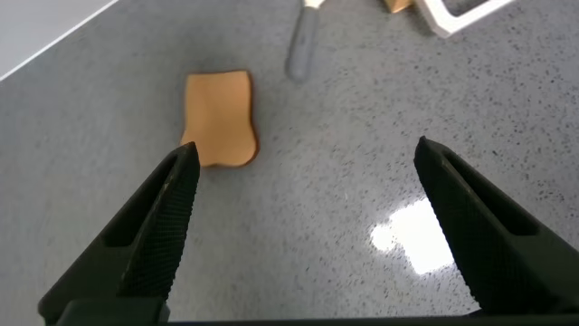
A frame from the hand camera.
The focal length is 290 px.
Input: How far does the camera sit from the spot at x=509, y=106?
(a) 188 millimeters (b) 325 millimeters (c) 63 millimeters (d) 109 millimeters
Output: (b)
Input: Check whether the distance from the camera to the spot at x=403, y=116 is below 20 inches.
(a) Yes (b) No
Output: (a)
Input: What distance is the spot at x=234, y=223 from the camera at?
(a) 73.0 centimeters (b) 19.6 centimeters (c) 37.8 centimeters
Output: (c)
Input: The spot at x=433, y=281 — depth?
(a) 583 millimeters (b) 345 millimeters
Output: (b)
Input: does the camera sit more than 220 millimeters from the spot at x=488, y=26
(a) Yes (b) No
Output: (a)
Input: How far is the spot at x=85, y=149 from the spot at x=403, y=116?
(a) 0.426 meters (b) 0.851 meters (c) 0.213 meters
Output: (a)
